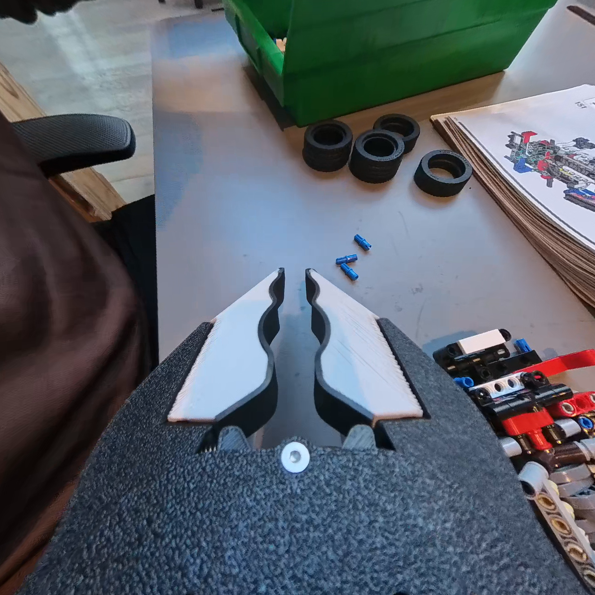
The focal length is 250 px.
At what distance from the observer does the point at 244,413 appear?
6.6cm

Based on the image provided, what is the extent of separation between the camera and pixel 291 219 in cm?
21.0

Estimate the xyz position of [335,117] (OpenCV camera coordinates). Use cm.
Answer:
(4.0, -19.1, 26.5)

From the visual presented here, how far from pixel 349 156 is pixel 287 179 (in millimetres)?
62

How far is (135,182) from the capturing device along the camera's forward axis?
3.952 ft

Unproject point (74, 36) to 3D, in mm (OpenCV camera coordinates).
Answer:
(-1654, -1942, 1855)

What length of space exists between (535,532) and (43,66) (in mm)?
2861

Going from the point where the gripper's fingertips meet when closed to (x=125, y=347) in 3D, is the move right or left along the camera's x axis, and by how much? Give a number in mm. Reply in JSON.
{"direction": "left", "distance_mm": 146}

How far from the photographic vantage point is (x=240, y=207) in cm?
21.7

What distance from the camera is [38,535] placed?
152 mm

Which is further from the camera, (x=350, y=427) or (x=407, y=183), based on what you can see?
(x=407, y=183)

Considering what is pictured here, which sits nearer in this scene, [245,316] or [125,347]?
[245,316]

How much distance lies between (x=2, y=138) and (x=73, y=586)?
279 mm

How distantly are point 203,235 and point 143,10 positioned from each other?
3109mm

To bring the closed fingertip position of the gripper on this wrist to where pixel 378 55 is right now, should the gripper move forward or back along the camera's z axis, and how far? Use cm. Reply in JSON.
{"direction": "forward", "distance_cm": 7.0}

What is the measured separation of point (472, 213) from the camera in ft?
0.68

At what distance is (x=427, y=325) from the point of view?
0.17 meters

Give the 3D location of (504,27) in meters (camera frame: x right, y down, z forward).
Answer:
(0.201, -0.263, 0.243)

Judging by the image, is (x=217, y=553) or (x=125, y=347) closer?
(x=217, y=553)

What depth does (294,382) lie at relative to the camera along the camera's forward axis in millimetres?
156

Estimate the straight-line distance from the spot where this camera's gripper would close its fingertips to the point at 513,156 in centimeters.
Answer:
22.1

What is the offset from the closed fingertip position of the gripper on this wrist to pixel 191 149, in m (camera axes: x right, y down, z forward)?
(-0.105, -0.133, 0.096)

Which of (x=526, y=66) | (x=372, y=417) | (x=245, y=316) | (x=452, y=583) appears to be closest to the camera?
(x=452, y=583)

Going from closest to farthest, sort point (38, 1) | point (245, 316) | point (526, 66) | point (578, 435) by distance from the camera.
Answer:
1. point (245, 316)
2. point (578, 435)
3. point (38, 1)
4. point (526, 66)

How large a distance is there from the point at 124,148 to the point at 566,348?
447mm

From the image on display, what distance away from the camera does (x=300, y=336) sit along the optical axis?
0.17 meters

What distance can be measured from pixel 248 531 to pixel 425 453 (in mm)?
40
